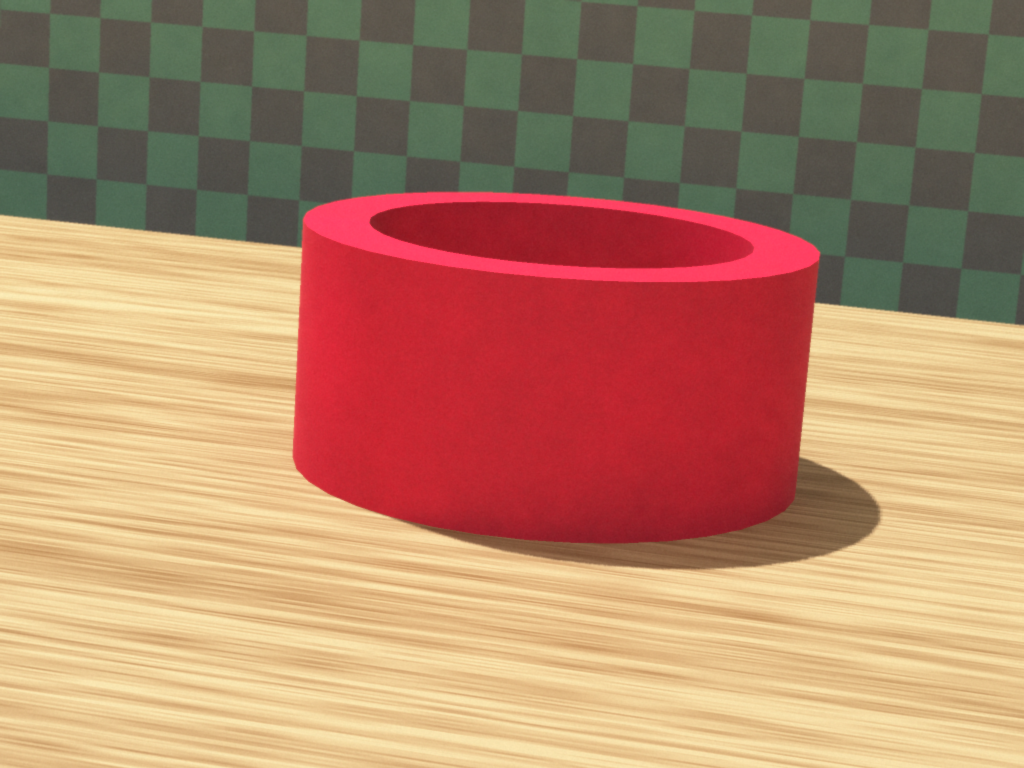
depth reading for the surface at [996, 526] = 41.7 cm
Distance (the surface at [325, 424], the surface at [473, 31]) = 37.5 cm
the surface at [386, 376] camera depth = 39.2 cm
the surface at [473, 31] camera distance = 75.8 cm
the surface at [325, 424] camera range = 40.7 cm
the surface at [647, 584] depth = 36.8 cm
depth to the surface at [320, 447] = 40.9 cm
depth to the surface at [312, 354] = 41.0 cm
